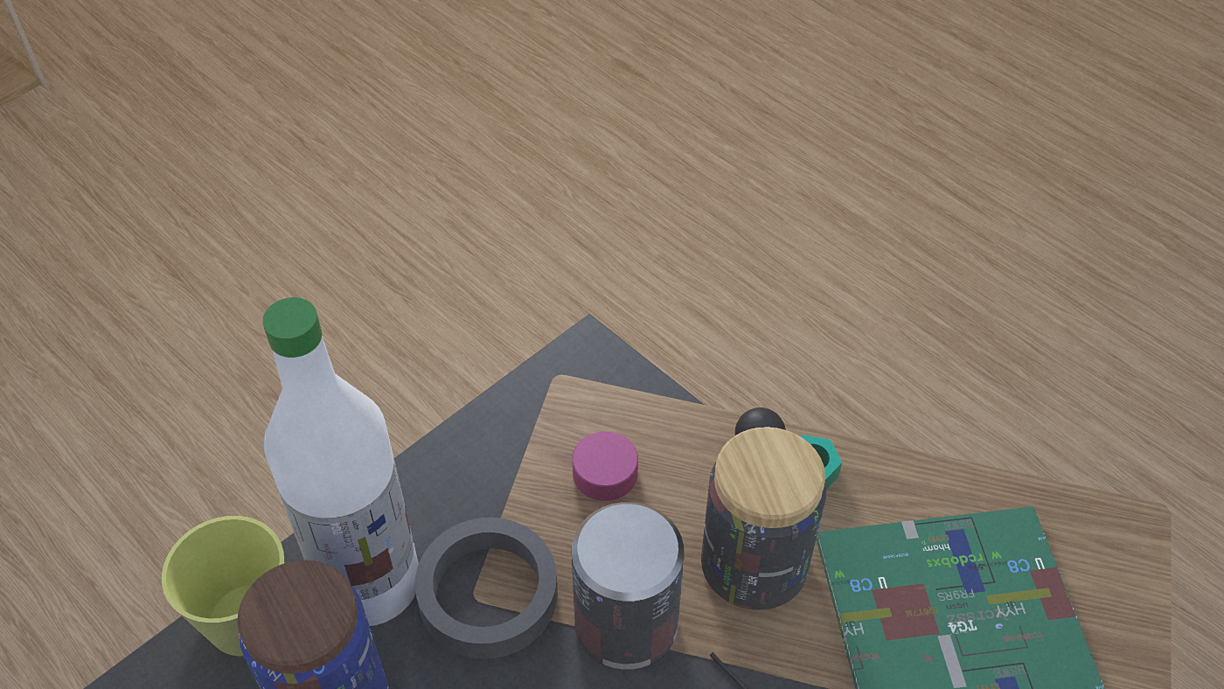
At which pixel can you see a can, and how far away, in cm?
(627, 584), 83.3 cm

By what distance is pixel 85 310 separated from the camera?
2210 millimetres

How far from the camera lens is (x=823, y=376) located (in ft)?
6.965

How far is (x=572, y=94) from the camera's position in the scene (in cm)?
255.8

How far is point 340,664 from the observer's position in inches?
30.93

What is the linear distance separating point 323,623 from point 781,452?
317 mm

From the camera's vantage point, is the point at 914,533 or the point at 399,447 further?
the point at 399,447

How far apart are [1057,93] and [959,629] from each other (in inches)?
74.28

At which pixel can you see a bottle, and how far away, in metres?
(337, 468), 0.788 metres

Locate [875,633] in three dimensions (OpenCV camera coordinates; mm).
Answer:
(186, 204, 920)

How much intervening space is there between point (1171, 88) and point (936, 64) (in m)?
0.459

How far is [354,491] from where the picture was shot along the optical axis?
80.6 cm

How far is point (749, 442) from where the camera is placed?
2.888 ft

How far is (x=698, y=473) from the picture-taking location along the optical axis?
1.017 m

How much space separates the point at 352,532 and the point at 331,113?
71.63 inches

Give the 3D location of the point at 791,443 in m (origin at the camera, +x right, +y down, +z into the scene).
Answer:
(0.121, 0.067, 0.880)

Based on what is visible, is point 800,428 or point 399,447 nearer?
point 800,428

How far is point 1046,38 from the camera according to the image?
2.667m

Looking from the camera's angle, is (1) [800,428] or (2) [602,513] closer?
(2) [602,513]
